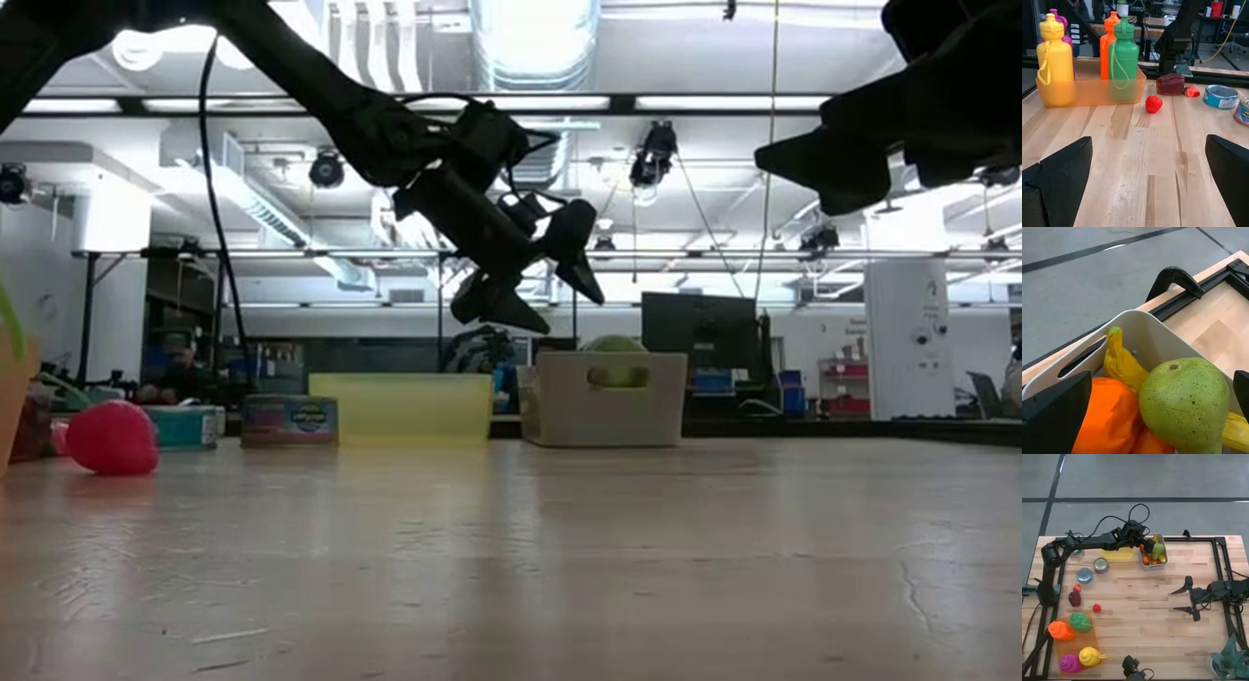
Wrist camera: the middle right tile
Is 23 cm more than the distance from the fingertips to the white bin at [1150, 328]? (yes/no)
Yes.
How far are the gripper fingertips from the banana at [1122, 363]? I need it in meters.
0.093
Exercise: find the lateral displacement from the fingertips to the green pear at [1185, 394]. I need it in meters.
right 0.018
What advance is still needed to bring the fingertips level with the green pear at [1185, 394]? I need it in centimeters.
2.8
